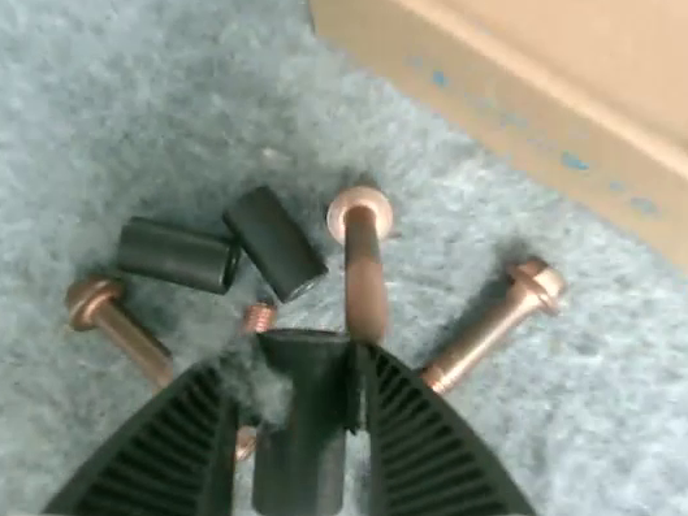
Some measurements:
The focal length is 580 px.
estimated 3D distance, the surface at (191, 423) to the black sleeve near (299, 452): 0.028 metres
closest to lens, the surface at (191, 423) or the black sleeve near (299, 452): the surface at (191, 423)
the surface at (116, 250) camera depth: 0.189 metres
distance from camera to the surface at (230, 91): 0.193 metres
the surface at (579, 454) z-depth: 0.183 metres
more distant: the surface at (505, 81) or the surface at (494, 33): the surface at (494, 33)
